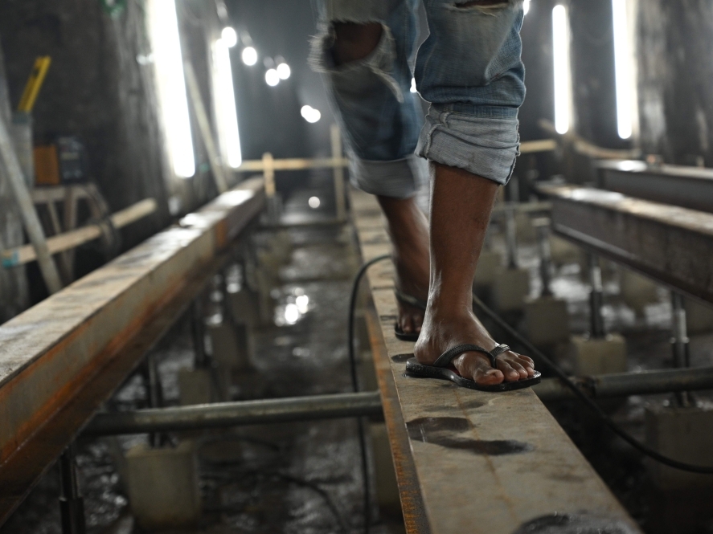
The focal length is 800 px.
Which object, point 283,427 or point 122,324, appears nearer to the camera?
point 122,324

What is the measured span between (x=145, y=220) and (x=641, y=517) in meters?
4.32

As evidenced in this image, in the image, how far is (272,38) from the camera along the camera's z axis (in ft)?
55.5

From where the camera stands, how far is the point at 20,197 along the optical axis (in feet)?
12.5

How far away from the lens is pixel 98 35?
5.56 metres

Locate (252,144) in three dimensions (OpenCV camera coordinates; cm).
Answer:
(-204, -239, 1556)

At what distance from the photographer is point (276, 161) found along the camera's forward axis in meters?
14.9

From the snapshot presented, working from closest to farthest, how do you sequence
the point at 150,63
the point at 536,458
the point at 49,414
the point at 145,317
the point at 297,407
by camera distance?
the point at 536,458, the point at 49,414, the point at 297,407, the point at 145,317, the point at 150,63

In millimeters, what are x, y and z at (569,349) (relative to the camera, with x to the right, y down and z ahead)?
(1647, 640, 6166)

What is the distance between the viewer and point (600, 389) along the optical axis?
8.19 ft

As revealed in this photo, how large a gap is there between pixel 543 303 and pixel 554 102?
8.84 m

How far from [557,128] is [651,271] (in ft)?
38.4

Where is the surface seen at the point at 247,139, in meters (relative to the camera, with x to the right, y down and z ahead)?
(-2.12, -2.48, 15.44)

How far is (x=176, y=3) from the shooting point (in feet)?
29.8

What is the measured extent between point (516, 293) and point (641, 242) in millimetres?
3986

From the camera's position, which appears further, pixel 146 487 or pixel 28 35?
pixel 28 35

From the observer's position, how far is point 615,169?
5886mm

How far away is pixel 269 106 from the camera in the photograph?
15.9 meters

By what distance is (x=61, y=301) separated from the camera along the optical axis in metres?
2.69

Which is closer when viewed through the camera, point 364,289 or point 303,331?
point 364,289

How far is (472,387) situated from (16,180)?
9.75 feet

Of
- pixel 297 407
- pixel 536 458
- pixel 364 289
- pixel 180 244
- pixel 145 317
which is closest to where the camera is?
pixel 536 458

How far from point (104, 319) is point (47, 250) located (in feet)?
5.63
